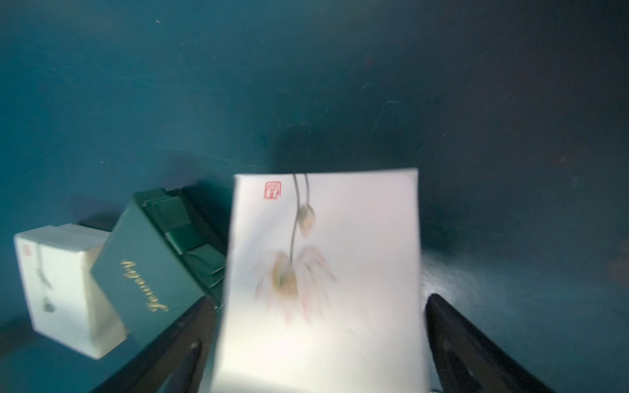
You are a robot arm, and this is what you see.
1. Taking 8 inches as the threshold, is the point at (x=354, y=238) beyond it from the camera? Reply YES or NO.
NO
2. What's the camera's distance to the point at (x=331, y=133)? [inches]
5.0 inches
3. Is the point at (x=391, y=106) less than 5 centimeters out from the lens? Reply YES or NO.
NO
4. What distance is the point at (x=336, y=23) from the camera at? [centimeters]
11.6 centimeters
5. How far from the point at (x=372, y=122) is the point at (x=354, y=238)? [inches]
2.4 inches
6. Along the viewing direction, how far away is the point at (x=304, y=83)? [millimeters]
127 millimeters
